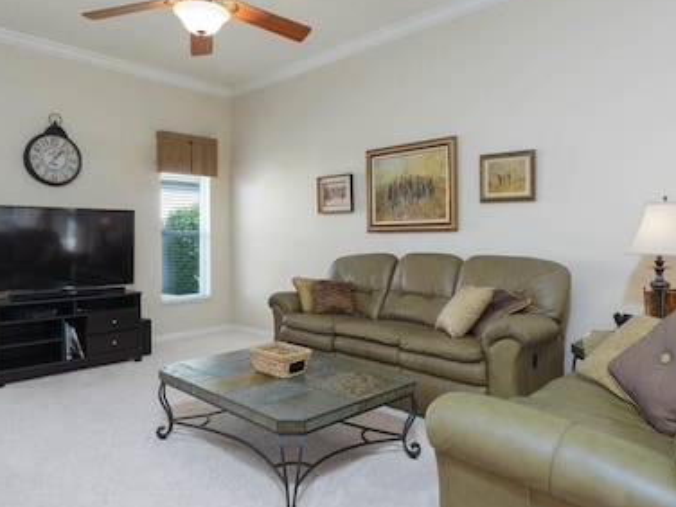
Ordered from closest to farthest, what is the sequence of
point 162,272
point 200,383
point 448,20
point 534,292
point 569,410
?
point 569,410 < point 200,383 < point 534,292 < point 448,20 < point 162,272

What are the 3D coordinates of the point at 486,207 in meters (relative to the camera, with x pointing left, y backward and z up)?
(-1.14, -4.10, 0.36)

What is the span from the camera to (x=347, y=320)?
12.8 feet

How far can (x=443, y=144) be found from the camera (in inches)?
169

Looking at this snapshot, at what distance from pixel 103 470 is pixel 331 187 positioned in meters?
3.35

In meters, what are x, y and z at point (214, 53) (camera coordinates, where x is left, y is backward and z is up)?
(1.22, -4.98, 1.98)

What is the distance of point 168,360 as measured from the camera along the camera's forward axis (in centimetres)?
474

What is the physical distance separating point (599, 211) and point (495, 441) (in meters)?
2.65

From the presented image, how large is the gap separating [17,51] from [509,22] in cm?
418

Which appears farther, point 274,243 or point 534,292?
point 274,243

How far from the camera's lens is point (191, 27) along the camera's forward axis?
269 cm

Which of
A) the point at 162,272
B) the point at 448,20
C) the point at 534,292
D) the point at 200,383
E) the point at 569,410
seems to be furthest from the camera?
the point at 162,272

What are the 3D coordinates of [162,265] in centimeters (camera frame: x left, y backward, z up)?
(194, -560, -13)

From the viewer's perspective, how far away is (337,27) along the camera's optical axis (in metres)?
4.49

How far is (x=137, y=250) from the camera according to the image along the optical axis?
531 cm

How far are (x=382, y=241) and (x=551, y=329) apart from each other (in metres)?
1.94

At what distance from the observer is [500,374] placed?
298cm

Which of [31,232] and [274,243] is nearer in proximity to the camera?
[31,232]

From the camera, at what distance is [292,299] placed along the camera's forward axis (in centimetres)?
435

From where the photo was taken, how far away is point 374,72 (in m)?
4.77

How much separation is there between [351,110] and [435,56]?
98 centimetres

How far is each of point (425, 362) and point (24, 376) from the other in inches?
124

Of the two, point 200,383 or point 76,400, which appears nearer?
point 200,383
